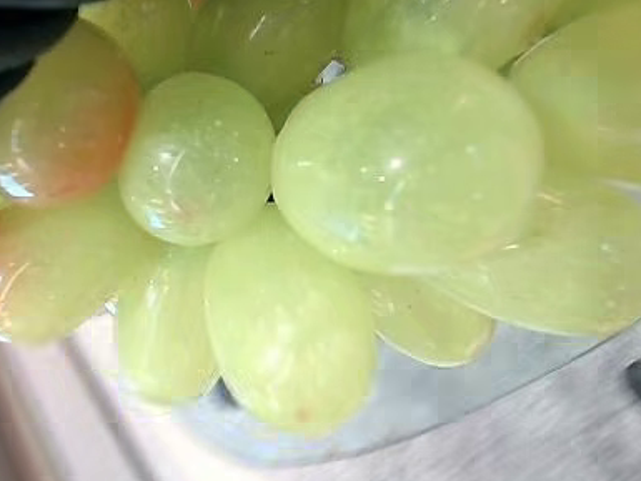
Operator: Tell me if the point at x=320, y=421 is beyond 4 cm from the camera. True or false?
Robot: True
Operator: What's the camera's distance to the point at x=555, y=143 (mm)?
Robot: Depth: 72 mm.
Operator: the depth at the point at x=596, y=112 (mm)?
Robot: Approximately 68 mm.
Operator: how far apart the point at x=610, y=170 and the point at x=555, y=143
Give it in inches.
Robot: That's roughly 0.3 in.
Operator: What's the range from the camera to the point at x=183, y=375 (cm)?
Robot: The depth is 9.7 cm.
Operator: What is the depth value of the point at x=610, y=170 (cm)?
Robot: Roughly 7.3 cm from the viewpoint.
